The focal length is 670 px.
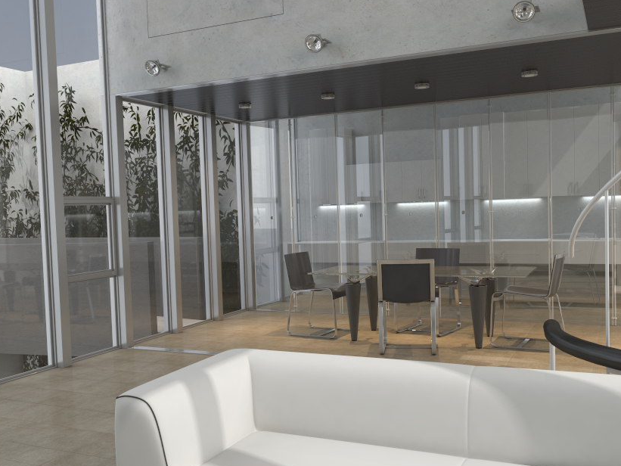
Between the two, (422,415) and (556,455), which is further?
(422,415)

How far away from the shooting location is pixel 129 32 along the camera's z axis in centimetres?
690

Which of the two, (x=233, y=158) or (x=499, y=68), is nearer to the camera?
(x=499, y=68)

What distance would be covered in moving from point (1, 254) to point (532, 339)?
17.1ft

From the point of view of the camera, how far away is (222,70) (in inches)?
254

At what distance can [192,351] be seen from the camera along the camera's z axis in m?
6.83

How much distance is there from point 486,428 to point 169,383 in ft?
4.40

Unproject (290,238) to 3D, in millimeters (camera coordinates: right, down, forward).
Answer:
(-274, 79, 9285)

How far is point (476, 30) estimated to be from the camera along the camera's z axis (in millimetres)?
5462

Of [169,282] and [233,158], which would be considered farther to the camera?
[233,158]

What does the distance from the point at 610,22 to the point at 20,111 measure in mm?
4926

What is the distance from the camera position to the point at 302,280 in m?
7.85

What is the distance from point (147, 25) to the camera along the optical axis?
268 inches

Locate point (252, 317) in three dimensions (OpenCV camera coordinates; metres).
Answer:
(-0.78, 1.14, 8.99)

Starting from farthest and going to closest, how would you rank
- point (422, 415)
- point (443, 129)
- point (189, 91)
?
point (443, 129) → point (189, 91) → point (422, 415)

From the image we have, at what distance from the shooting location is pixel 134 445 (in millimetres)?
2651

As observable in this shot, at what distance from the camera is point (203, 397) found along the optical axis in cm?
291

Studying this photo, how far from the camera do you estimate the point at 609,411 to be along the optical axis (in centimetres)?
259

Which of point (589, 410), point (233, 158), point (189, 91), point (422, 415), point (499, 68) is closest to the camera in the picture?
point (589, 410)

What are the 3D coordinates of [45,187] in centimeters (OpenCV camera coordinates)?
(-249, -43, 625)

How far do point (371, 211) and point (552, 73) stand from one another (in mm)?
2891

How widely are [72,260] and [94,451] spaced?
2.95m

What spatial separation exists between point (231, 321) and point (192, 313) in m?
0.54
